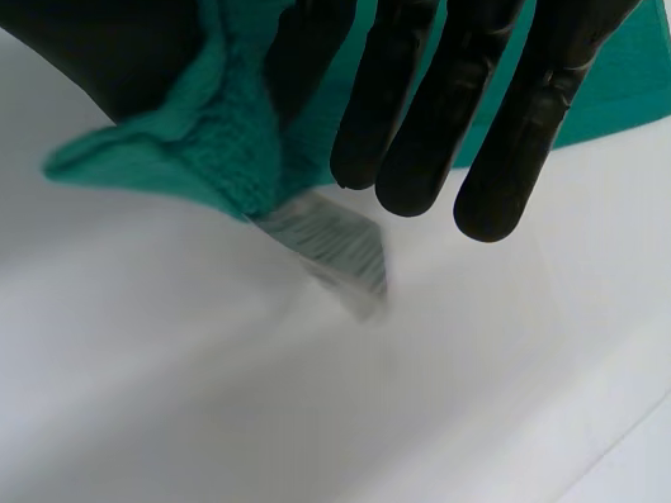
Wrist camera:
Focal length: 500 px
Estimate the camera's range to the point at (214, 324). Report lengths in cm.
21.3 cm
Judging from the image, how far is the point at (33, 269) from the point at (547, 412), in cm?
27.3 cm
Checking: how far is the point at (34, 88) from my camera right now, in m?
0.184 m
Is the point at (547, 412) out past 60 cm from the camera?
No
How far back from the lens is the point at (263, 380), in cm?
22.3 cm
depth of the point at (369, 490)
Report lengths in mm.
250 mm
